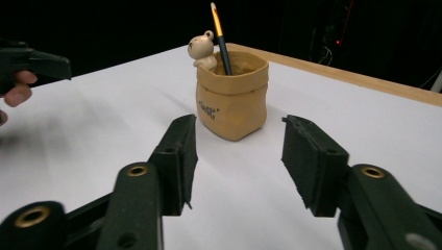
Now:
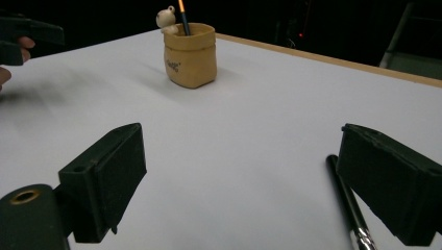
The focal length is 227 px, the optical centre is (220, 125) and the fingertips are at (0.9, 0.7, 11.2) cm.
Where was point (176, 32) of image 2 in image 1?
[214, 66]
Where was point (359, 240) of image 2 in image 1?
out of view
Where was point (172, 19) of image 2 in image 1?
[209, 48]
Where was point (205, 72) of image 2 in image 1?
[252, 121]
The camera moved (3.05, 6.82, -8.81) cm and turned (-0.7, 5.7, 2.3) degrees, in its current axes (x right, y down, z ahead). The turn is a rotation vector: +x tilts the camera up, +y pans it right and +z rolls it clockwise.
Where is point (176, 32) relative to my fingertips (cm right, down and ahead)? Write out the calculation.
Match in image 1: (214, 66)
Lens distortion: small
Without the rotation = (214, 66) rotated by (0.7, -5.7, -2.3) degrees = (189, 63)
Parallax in y = 63 - 32 = 31 px
Pixels from centre = 63 - 125 = -62 px
Depth = (focal length * move down - pixels from centre * move ahead) / parallax = (227 * 6.82 - (-62) * (-8.81)) / 31 = (1548.14 - 546.22) / 31 = 1001.92 / 31 = 32.3 cm
Right of the camera = (x - centre x) * depth / focal length = (176 - 220) * 32.3 / 227 = -6.3 cm
Down from the camera = (y - centre y) * depth / focal length = (32 - 125) * 32.3 / 227 = -13.2 cm
Offset = (right, down, depth) - fingertips = (-6.3, -13.2, 32.3) - (0.9, 0.7, 11.2) = (-7.2, -13.9, 21.1) cm
Between the fingers? no
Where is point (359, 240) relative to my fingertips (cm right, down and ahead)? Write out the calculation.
Match in image 1: out of view, so can't triangulate
Depth: about 13.9 cm
Right of the camera: about 8.6 cm
Down from the camera: about 7.2 cm
Offset = (right, down, depth) - fingertips = (8.6, 7.2, 13.9) - (0.9, 0.7, 11.2) = (7.7, 6.5, 2.7) cm
Between the fingers? no
